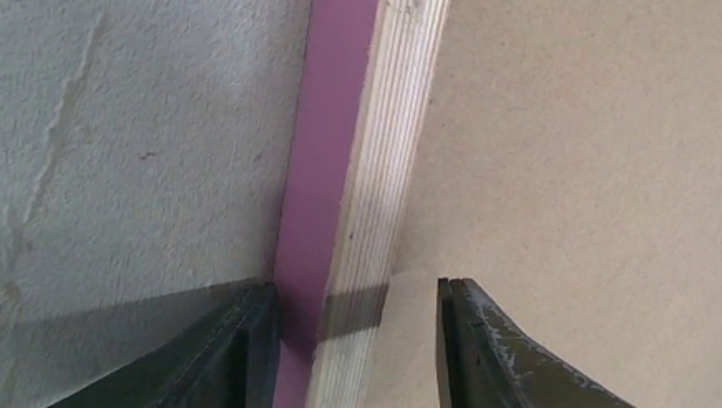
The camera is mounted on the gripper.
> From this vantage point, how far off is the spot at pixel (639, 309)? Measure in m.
That's 0.242 m.
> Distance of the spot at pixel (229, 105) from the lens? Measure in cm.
The camera is 12.9 cm from the spot at pixel (229, 105).
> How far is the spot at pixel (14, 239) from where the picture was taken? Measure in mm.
119 mm, roughly.
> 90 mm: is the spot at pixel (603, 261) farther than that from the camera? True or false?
true
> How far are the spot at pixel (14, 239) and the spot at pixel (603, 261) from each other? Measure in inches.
Close to 6.3 in.
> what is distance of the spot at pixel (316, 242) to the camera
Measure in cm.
13.8 cm, roughly.
